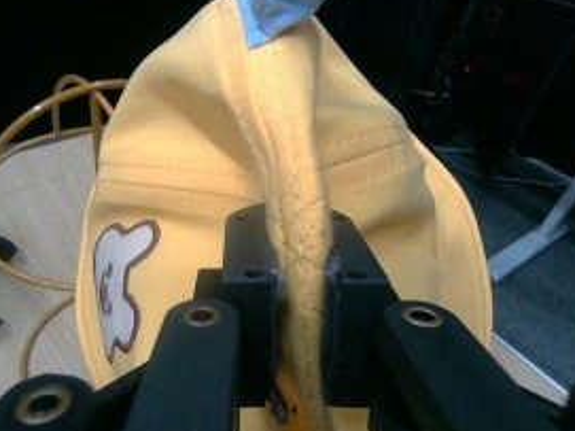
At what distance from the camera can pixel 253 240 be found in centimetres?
9.2

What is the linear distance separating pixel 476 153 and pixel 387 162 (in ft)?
6.492

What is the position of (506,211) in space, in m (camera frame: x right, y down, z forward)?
(0.785, -0.015, 1.761)

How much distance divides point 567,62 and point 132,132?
5.026 feet

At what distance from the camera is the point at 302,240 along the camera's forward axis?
0.089m

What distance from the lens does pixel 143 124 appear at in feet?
0.456

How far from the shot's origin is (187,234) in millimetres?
131

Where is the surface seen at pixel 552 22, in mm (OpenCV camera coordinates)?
(508, -373, 951)

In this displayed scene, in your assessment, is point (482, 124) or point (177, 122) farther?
point (482, 124)

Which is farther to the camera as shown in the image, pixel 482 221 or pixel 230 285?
pixel 482 221

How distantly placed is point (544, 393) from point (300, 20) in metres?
0.472

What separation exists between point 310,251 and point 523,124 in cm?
163.1

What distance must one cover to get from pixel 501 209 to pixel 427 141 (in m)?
0.413

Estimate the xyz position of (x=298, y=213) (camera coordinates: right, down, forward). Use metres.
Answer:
(0.002, 0.000, 0.090)

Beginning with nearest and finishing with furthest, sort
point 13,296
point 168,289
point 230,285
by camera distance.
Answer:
1. point 230,285
2. point 168,289
3. point 13,296

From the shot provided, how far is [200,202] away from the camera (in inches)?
5.06

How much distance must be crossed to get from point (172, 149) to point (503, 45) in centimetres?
196.1

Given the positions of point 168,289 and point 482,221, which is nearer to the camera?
point 168,289

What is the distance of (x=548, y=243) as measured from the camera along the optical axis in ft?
5.325

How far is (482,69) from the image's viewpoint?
1.909m

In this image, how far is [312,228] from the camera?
89 mm

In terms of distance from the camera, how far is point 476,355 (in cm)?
6.5

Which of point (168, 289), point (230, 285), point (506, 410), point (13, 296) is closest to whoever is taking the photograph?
point (506, 410)
